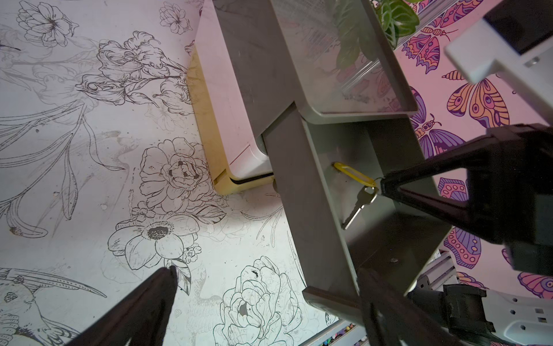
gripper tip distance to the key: 14.2 cm
